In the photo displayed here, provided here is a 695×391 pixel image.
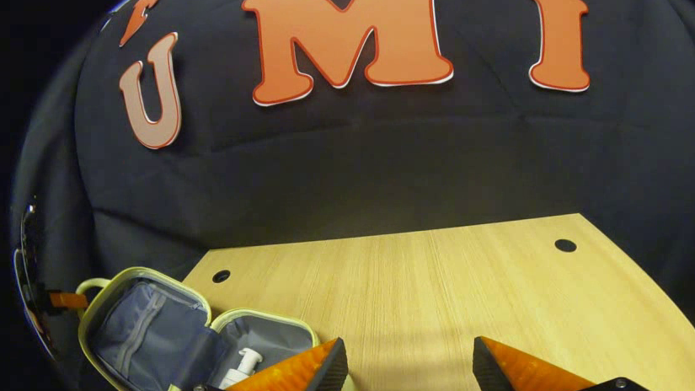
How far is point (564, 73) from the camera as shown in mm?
336

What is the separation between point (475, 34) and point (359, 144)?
0.314 m

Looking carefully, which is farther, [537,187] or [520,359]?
[537,187]

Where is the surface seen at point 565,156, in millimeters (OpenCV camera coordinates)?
(450, -114, 428)

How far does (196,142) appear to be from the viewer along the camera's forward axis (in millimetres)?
523

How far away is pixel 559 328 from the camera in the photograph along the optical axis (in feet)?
0.908

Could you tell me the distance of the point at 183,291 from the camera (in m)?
0.450

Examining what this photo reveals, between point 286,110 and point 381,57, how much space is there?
0.649 feet

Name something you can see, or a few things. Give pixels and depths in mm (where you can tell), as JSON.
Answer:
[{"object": "small light-coloured suitcase", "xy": [148, 329]}, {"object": "pump bottle", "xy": [243, 367], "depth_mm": 312}]

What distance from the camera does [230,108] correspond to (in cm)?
47.8

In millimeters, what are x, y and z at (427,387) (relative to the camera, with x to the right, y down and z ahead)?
(94, 291, 264)

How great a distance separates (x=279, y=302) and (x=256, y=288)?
0.289 feet

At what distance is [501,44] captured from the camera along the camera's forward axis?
0.343m

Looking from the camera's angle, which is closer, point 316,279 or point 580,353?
point 580,353

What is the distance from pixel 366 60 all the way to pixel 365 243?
452 millimetres

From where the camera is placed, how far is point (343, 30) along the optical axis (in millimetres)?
378

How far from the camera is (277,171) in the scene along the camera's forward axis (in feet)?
1.802

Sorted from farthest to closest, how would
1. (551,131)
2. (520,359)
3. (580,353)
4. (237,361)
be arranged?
1. (551,131)
2. (237,361)
3. (580,353)
4. (520,359)
